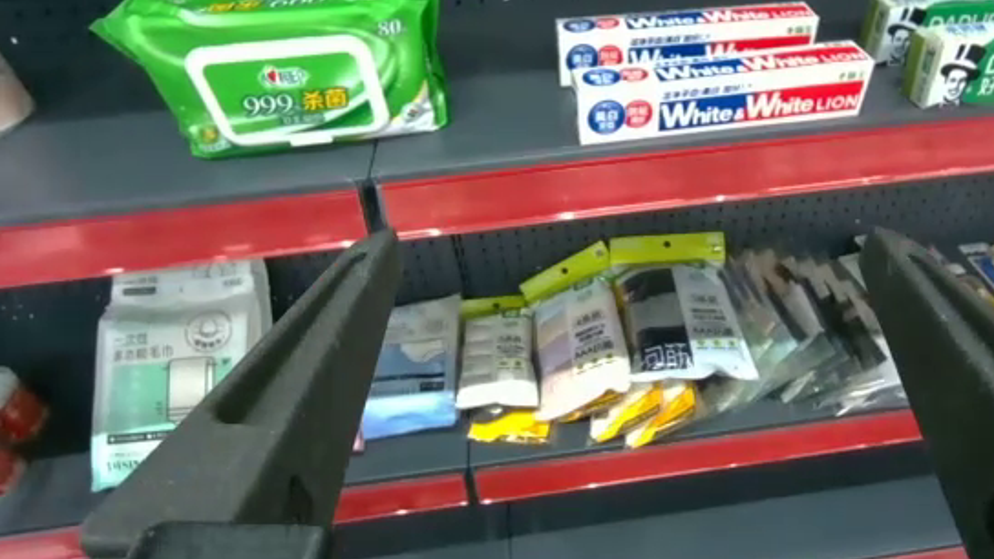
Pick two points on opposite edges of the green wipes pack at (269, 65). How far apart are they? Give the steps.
Actual size ≈ 18.2 cm
Edges: (151, 75), (435, 52)
Size in the image = √((435 − 151)² + (75 − 52)²) = 285 px
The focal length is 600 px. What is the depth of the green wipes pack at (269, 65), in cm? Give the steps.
Depth = focal length × actual size ÷ size in the image = 600 × 18.2 ÷ 285 = 38.3 cm
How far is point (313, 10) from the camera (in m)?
0.38
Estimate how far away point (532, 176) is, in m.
0.42
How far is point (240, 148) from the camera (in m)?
0.44
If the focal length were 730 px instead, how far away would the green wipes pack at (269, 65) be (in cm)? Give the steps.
Depth = focal length × actual size ÷ size in the image = 730 × 18.2 ÷ 285 = 46.6 cm
